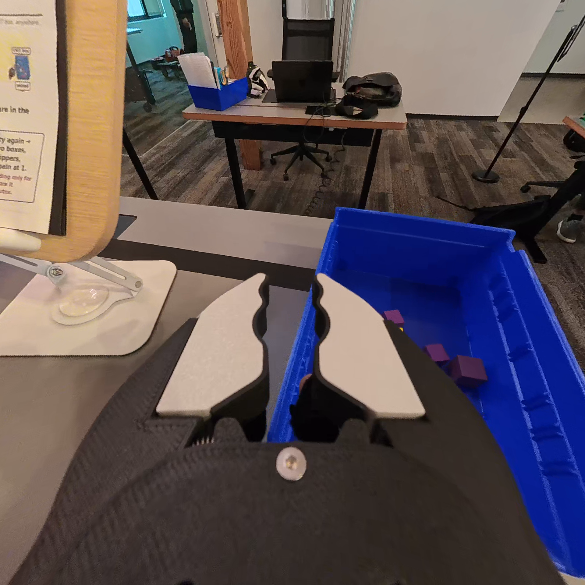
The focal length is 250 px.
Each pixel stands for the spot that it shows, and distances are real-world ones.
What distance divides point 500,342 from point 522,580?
29.1cm

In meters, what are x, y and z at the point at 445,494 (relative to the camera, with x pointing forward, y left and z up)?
(0.045, -0.028, -0.037)

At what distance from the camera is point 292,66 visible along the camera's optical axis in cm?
126.7

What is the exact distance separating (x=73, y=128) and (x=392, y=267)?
37.4cm

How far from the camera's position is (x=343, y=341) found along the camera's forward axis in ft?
0.277

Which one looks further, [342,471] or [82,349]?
[82,349]

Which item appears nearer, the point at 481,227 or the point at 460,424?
the point at 460,424

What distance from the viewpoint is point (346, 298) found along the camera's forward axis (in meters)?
0.106

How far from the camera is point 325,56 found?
2.199 m

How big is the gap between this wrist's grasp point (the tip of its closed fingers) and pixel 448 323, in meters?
0.285

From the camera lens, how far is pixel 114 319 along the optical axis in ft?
1.116

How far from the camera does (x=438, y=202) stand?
226.5 cm

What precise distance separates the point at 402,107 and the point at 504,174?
199.2cm

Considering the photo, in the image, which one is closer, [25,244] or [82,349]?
[25,244]

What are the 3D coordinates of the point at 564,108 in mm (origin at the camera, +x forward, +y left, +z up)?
(3758, -4168, 2815)

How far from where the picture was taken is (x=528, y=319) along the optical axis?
0.236 metres

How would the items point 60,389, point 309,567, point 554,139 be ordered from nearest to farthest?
point 309,567 < point 60,389 < point 554,139

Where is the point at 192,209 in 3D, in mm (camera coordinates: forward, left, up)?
(514, 209, 173)

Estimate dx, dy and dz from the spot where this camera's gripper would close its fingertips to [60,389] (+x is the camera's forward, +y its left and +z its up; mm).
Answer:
(140, 268, -120)

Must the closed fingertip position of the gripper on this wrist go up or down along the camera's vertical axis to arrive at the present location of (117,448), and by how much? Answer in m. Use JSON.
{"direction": "down", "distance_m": 0.043}

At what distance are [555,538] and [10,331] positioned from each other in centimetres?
59.5

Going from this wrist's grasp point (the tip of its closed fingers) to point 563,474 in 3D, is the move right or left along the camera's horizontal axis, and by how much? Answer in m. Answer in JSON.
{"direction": "right", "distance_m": 0.193}

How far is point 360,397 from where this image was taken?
66 mm

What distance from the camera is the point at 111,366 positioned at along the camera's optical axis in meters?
0.300

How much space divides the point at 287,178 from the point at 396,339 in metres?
2.750

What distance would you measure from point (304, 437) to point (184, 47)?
6.172 m

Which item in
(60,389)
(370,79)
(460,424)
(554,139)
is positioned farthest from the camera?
(554,139)
